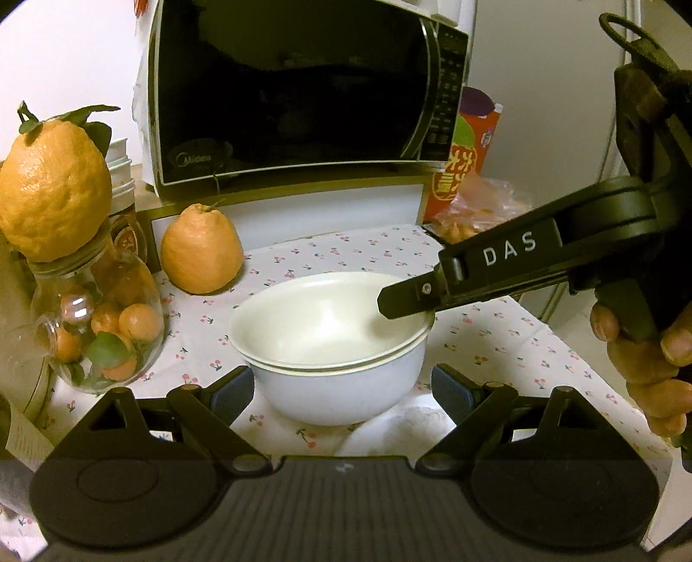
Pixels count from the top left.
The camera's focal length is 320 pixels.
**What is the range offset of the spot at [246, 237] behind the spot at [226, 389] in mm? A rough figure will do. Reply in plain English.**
About 323 mm further away.

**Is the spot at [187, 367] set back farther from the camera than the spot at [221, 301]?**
no

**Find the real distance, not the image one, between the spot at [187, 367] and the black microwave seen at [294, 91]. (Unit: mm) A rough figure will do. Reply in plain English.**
About 309 mm.

